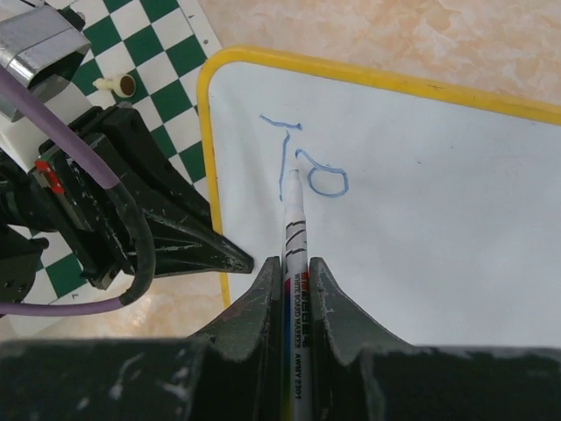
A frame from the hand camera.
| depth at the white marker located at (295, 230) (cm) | 14.5 |
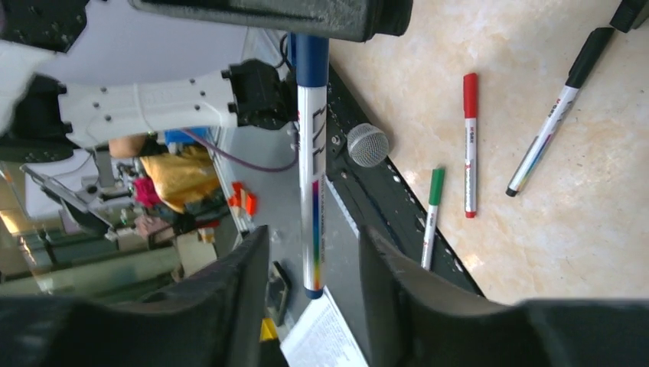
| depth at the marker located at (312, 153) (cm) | 12.0 |
